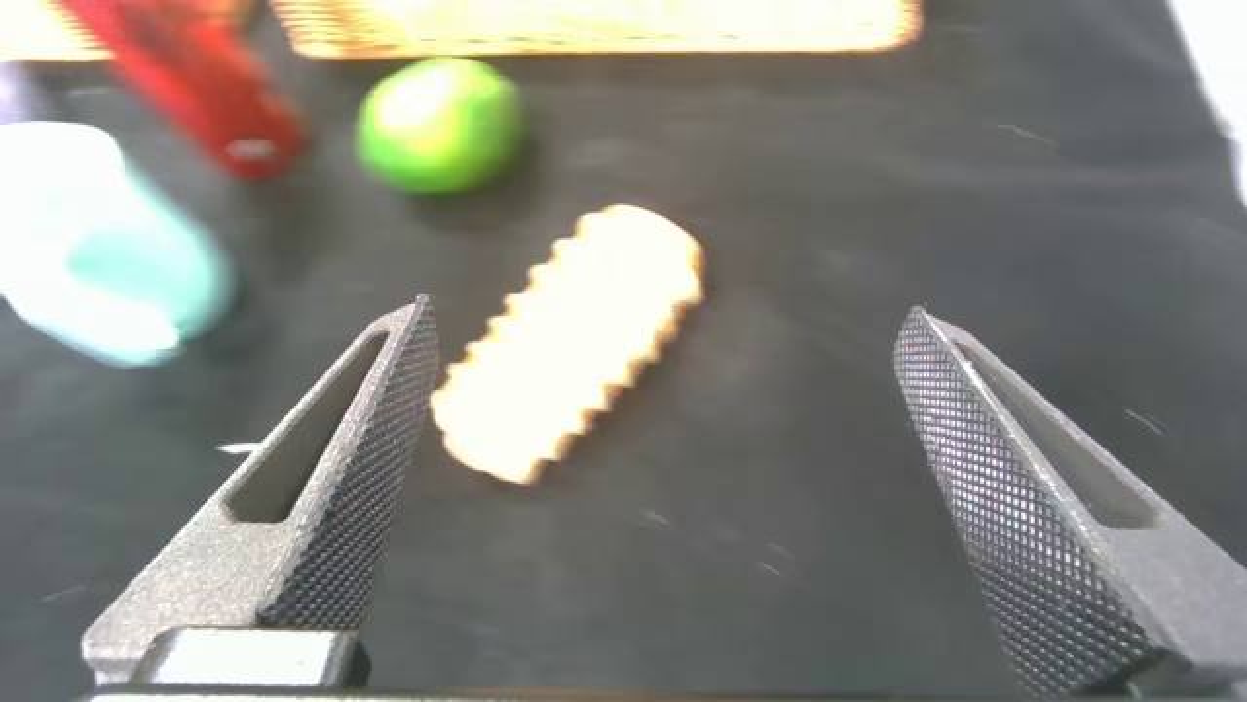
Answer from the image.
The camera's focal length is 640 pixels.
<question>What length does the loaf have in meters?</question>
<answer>roughly 0.154 m</answer>
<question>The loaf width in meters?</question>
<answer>roughly 0.071 m</answer>
